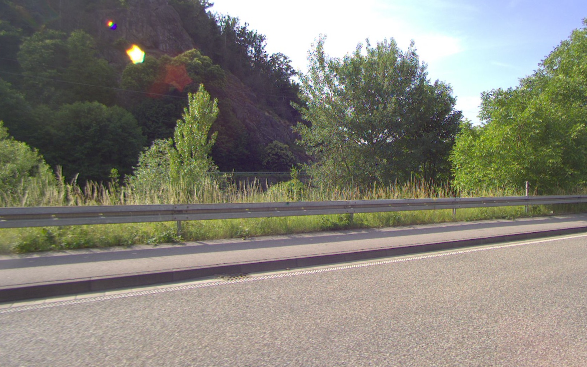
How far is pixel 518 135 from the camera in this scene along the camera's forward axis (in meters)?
15.2

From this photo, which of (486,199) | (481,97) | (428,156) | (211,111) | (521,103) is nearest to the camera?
(486,199)

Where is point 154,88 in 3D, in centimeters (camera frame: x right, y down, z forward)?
(-2984, -1960, 7947)

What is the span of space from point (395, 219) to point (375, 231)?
173cm

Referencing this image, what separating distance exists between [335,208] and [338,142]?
2156 centimetres

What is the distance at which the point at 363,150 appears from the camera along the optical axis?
27.4 metres

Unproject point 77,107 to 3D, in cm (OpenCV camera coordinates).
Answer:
(-3357, -1133, 5787)

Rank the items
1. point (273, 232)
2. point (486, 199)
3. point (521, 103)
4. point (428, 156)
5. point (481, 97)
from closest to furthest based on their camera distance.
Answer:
point (273, 232) < point (486, 199) < point (521, 103) < point (481, 97) < point (428, 156)

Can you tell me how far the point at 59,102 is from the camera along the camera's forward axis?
67791mm

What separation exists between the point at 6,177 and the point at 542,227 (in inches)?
847

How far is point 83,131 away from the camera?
5710 cm

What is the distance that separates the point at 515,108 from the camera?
13704 millimetres

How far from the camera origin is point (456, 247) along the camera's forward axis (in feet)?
23.6

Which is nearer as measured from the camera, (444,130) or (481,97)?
(481,97)

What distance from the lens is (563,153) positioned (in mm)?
14162

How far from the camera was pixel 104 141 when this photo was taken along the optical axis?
188ft

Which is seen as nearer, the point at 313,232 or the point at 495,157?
the point at 313,232

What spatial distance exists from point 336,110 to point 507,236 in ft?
64.9

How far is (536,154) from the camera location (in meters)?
13.6

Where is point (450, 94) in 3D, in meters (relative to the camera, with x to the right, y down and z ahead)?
(14.88, -8.05, 33.79)

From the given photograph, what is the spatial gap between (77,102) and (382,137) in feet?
172

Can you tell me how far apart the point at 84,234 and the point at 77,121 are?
202ft

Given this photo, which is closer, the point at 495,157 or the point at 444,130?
the point at 495,157
